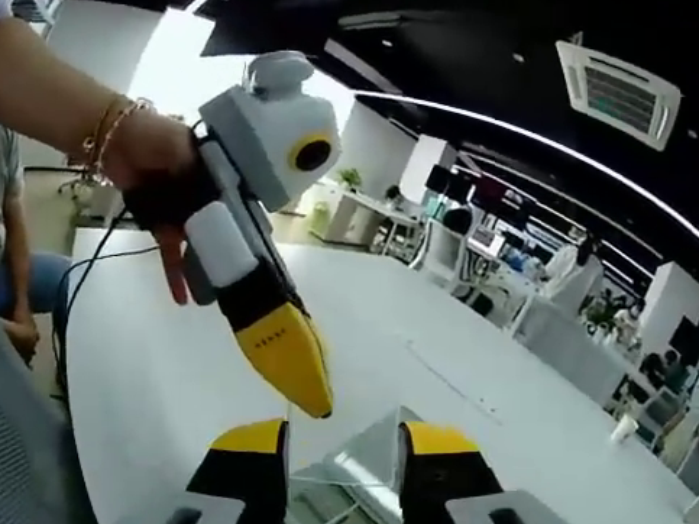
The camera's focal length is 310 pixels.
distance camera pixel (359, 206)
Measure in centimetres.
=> Close to 463.8 centimetres.
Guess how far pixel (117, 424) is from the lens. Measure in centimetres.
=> The camera is 19.5 centimetres from pixel (117, 424).
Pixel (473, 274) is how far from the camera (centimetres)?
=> That's 271.2 centimetres.
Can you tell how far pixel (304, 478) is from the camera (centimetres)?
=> Estimated at 20.8 centimetres.
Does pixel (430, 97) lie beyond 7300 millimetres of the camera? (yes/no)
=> no
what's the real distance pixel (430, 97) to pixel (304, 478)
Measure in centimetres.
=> Somewhere around 535.8 centimetres.
